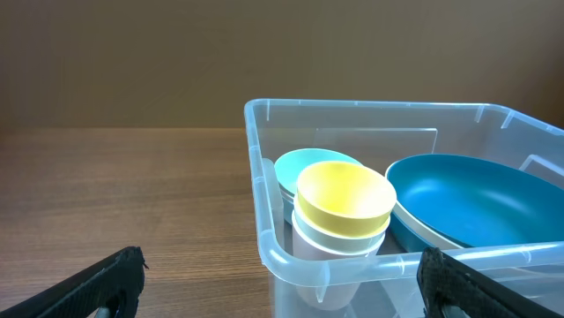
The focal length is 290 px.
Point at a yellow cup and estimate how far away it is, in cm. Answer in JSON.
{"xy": [345, 194], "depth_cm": 23.3}
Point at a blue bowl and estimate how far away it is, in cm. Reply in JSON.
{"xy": [488, 206], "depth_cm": 36.0}
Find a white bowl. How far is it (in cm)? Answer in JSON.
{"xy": [344, 244], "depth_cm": 20.1}
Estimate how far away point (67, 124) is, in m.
0.56
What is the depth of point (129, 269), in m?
0.09
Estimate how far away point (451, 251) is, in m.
0.16
